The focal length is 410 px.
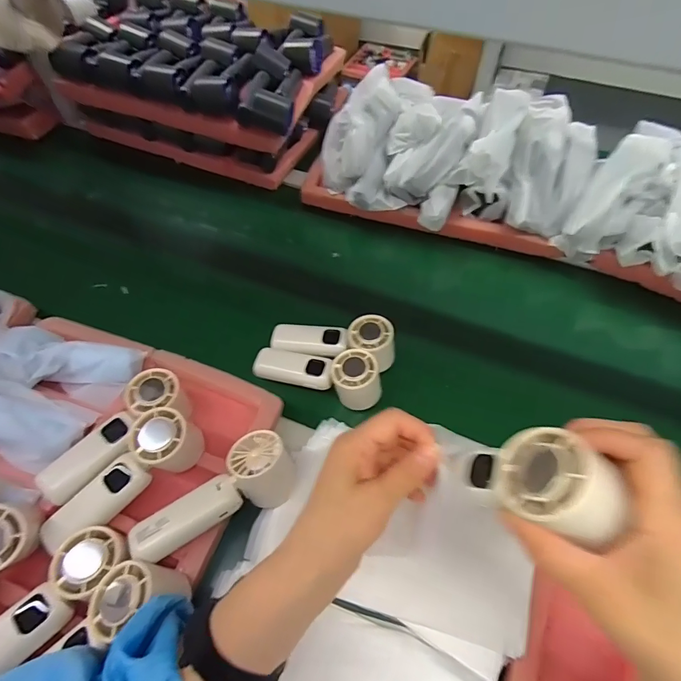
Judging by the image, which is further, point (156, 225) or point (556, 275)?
point (156, 225)

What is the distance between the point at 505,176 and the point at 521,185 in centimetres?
3.1

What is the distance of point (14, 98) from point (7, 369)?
0.670 metres

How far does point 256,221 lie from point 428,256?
34.2 centimetres

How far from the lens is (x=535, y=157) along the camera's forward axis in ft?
1.975

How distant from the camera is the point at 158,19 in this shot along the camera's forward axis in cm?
79.4

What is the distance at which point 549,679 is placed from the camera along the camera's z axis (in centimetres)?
32.5

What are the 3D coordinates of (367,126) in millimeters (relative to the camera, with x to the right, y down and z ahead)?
(42, -337, 639)

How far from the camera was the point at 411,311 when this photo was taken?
0.758 meters

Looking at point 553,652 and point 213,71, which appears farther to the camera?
point 213,71

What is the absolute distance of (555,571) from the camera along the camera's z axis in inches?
8.46

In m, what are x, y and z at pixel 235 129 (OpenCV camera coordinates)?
(-0.179, -0.358, 0.690)

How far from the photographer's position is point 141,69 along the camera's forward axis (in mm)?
679

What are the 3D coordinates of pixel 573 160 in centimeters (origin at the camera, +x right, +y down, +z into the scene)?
(34.9, -27.0, 60.7)

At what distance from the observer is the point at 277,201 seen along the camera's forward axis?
0.765 m

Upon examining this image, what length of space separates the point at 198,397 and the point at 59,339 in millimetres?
175

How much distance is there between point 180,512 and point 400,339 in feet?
1.656

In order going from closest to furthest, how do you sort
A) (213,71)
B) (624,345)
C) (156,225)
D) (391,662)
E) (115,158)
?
(391,662) → (624,345) → (213,71) → (115,158) → (156,225)

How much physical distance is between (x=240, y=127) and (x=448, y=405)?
2.011ft

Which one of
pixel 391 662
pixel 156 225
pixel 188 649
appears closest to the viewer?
pixel 188 649

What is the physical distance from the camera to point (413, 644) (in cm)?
33.9

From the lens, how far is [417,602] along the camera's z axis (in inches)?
13.90

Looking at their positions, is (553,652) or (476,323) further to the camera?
(476,323)
